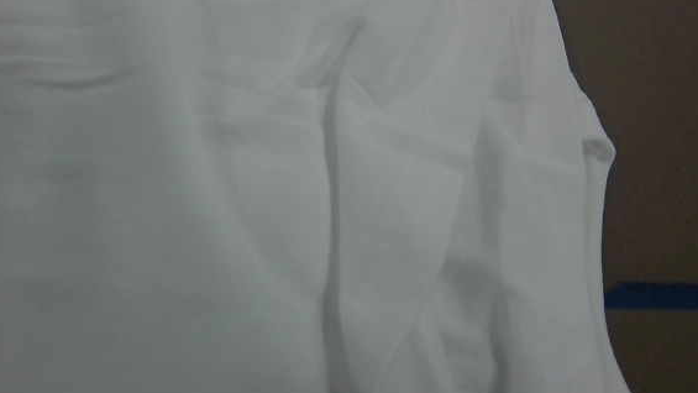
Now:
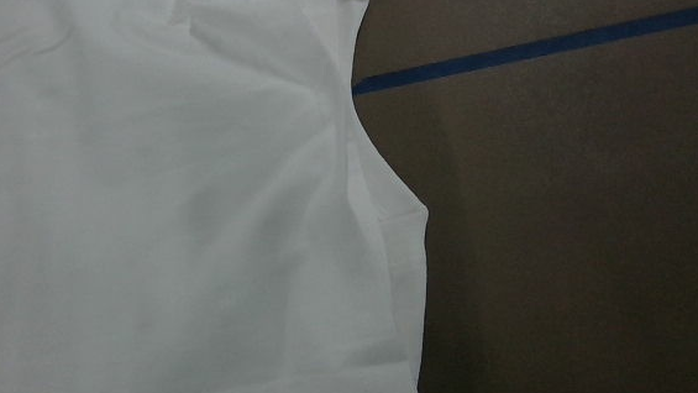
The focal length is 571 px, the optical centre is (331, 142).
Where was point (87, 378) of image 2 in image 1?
out of view
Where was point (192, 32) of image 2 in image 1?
[338, 123]
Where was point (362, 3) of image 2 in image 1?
[604, 163]
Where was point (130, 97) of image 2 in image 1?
[225, 215]
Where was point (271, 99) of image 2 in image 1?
[492, 293]
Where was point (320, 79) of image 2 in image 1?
[569, 278]
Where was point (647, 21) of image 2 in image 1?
out of view
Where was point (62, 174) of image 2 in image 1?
[71, 355]
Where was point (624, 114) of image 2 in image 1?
out of view
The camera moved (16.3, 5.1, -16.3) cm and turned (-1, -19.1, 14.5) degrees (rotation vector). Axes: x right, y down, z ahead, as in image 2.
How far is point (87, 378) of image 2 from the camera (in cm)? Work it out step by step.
Match in image 1: out of view, so can't triangulate
Depth ≈ 28.6 cm
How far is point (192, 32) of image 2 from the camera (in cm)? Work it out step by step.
Match in image 1: (338, 123)
Lens distortion: small
Corrected for the turn = (338, 123) rotated by (1, 19.1, -14.5) degrees = (528, 85)
Shift in x = 528 - 192 = 336 px
Pixels from centre = 528 - 331 = 197 px
Depth = (focal length · move right - pixels from centre · move ahead) / shift = (571 · 16.3 - 197 · (-16.3)) / 336 = (9307.3 - (-3211.1)) / 336 = 12518.4 / 336 = 37.3 cm
